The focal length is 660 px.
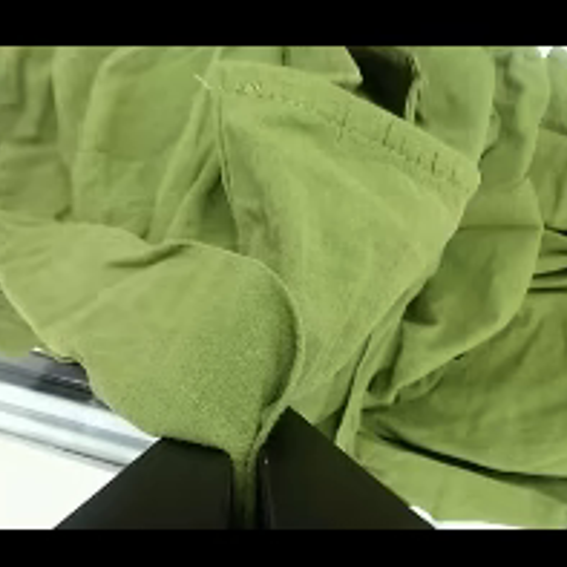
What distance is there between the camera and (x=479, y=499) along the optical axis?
1.341 ft

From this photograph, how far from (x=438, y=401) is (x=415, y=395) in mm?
15

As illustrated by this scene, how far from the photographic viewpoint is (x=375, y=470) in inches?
16.67

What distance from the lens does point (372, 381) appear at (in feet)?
1.340

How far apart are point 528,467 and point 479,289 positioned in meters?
0.111

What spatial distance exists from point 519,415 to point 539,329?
57mm

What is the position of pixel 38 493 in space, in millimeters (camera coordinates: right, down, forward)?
(-191, 164, 498)

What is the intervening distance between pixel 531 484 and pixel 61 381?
33.7 cm

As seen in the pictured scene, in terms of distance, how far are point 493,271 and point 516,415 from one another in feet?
0.298

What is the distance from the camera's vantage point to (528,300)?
1.398 feet

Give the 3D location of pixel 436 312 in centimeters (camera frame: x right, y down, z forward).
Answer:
(8.9, 1.7, 39.4)

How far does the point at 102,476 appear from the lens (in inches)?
19.16

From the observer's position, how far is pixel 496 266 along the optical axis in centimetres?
39.1

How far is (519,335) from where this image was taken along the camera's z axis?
42.8cm

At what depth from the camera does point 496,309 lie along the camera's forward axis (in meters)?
0.386

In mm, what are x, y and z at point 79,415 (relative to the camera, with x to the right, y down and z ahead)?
(-156, 101, 492)

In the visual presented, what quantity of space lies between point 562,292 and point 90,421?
34.0 cm

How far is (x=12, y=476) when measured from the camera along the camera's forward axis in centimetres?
50.1
